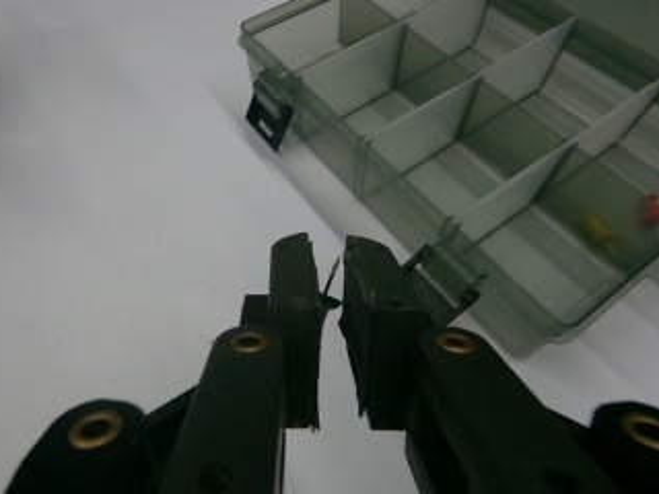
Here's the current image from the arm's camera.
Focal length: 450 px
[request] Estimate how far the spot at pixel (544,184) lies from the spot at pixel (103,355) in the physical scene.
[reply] 198 mm.
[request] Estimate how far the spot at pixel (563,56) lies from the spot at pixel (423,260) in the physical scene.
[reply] 144 mm.
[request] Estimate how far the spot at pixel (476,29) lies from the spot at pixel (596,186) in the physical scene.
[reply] 127 mm.
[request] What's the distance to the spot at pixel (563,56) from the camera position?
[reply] 233 mm.
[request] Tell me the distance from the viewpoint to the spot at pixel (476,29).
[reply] 259 mm.
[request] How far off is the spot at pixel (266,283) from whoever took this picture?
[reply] 192 mm.
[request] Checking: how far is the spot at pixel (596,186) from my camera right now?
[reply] 182 mm.
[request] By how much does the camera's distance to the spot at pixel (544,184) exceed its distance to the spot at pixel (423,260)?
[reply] 28 mm.
